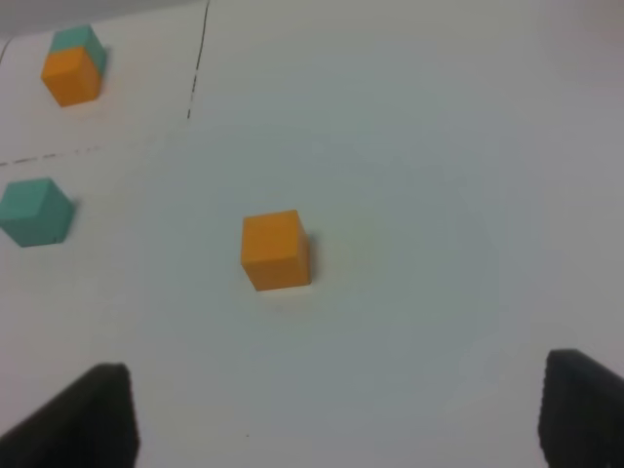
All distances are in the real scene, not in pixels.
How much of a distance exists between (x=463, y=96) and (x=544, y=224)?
15.1cm

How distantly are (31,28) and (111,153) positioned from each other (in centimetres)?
26.8

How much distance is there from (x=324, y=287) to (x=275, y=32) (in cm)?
32.3

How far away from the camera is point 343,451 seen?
0.355 metres

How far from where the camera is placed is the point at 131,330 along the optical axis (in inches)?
17.12

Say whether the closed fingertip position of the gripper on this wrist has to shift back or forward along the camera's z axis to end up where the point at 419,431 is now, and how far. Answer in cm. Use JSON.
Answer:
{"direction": "forward", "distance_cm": 23.4}

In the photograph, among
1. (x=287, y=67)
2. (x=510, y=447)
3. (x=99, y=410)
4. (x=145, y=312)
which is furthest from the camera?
(x=287, y=67)

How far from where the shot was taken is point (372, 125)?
515mm

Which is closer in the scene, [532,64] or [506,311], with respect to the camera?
[506,311]

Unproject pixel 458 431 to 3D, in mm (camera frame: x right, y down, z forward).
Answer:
(88, 114, 350)

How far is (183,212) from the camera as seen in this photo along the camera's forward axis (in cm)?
49.6

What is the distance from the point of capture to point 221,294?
439 mm

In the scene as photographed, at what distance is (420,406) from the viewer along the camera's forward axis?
1.190 feet

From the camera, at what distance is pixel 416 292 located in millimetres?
410

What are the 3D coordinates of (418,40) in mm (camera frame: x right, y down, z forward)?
(105, -191, 572)

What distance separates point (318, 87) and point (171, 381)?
1.001 ft

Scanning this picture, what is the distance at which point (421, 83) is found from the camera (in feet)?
1.755

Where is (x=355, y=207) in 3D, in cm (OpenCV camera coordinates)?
(3.6, -2.4, 46.5)

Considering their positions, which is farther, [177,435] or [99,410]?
[177,435]

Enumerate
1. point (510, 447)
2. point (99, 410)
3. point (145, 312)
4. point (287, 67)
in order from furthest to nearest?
point (287, 67)
point (145, 312)
point (510, 447)
point (99, 410)

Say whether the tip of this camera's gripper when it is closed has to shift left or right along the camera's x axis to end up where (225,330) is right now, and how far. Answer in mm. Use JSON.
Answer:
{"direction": "left", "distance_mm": 65}

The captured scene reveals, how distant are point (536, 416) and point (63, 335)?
332mm

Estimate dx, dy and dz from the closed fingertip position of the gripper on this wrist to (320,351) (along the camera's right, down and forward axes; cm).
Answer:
(0.2, 4.6, 27.7)

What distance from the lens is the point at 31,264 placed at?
1.607ft

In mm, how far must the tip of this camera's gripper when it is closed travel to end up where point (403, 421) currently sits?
259

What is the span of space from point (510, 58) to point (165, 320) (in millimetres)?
376

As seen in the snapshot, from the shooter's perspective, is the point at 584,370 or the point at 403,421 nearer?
the point at 584,370
